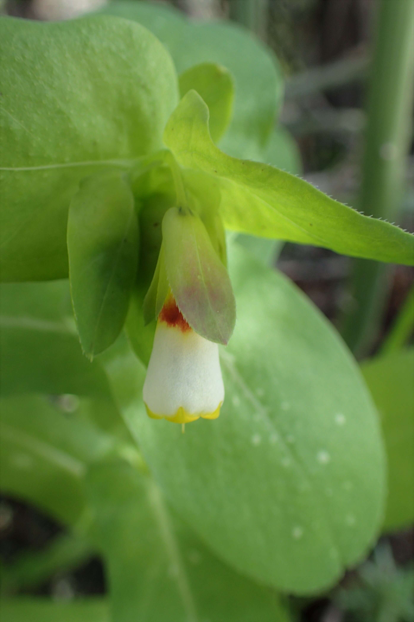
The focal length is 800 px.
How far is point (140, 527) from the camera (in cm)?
11.1
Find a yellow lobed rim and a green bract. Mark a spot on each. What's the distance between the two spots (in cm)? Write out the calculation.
Yellow lobed rim: at (184, 415), depth ≈ 7.1 cm
Green bract: at (101, 257), depth ≈ 7.6 cm
Difference across the image ≈ 1.6 cm
Depth difference = 7.6 − 7.1 = 0.5 cm
Straight-line distance = √(difference across the image² + depth difference²) = √(1.6² + 0.5²) = 1.7 cm
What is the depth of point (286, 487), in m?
0.091
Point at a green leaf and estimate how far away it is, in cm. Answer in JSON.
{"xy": [275, 443], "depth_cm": 9.1}
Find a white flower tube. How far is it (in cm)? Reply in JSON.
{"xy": [182, 372], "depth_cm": 7.0}
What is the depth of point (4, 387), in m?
0.094
